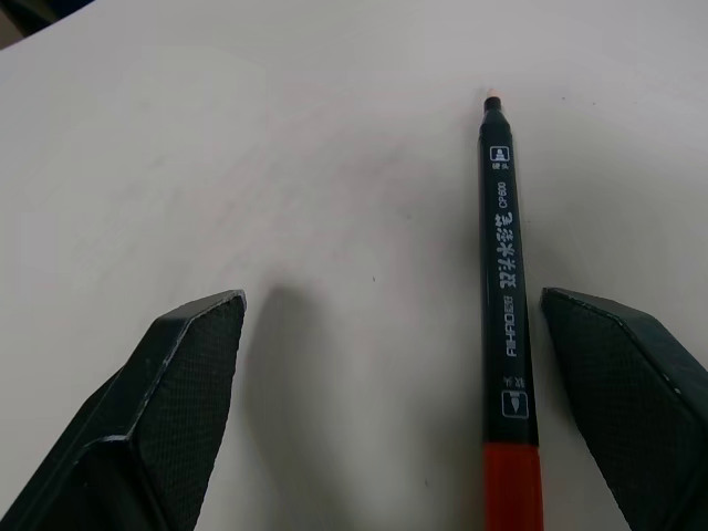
Is the spot at (x=315, y=385) located more distant from the camera compared to the spot at (x=682, y=364)? yes
Which is further into the scene, the spot at (x=402, y=443) or the spot at (x=493, y=172)? the spot at (x=493, y=172)
Checking: how far is the spot at (x=268, y=506) from my camera right now in cm? Round it. Write numbers in words. nine centimetres
Tell me how far into the scene the spot at (x=290, y=224) sits, measured from the camera. Report lengths in cm. Round it. Write numbers in words. thirteen centimetres
Camera distance of the spot at (x=403, y=478) in cm? Round it. Write numbers in words. nine centimetres
